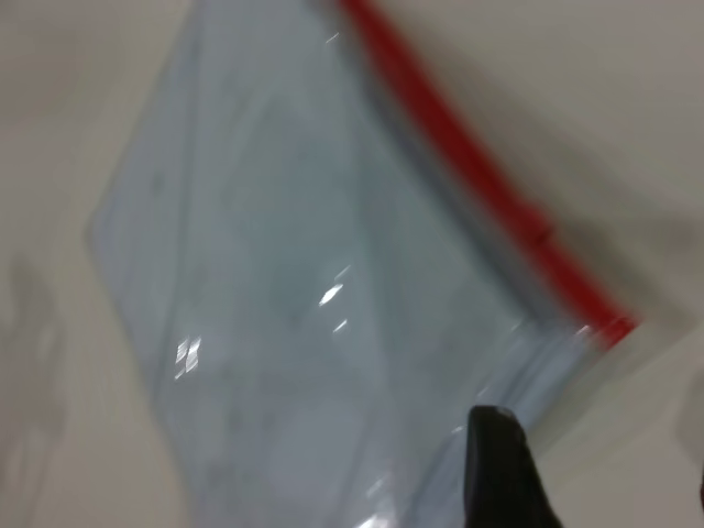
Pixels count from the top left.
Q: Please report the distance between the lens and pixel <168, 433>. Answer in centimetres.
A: 37.1cm.
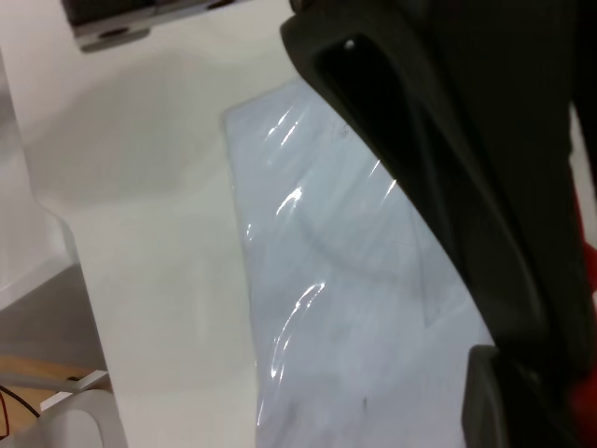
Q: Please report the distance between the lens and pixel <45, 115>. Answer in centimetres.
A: 47.8cm.
